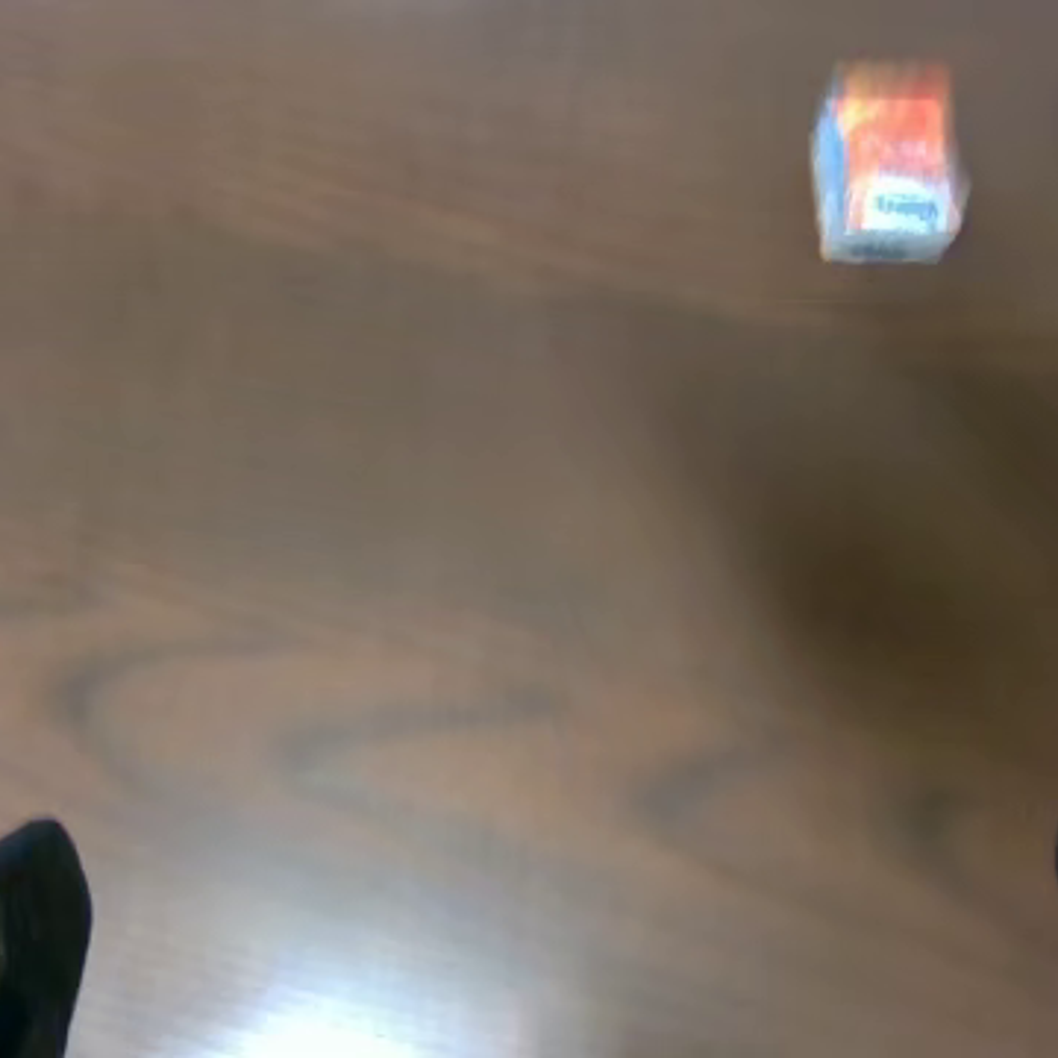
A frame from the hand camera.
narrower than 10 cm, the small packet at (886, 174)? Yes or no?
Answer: yes
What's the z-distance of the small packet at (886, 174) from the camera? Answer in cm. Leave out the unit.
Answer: 41.0
